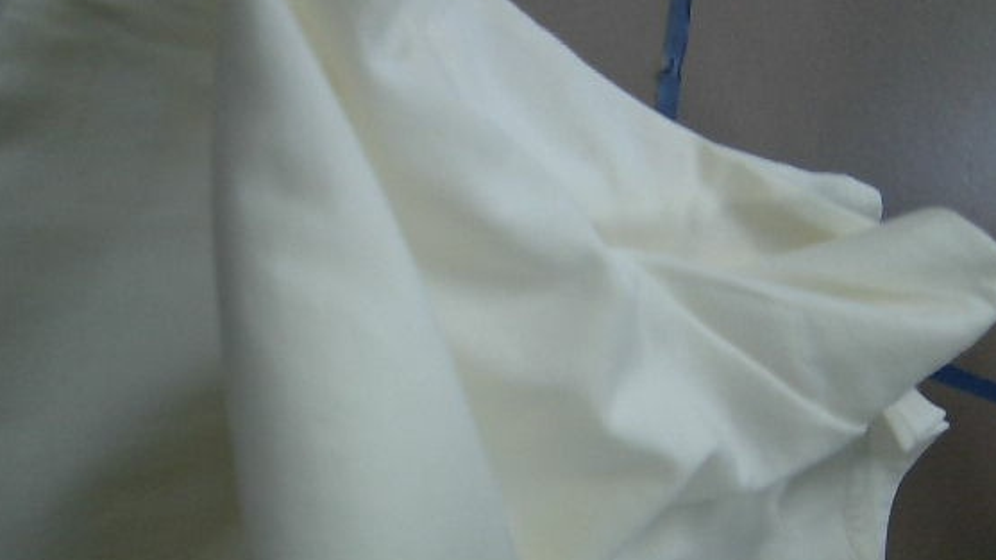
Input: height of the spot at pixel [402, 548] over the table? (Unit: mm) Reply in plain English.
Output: It's 29 mm up.
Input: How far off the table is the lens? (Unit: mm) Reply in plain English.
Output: It's 168 mm up.
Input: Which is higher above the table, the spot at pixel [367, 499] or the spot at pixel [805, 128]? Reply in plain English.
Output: It's the spot at pixel [367, 499].
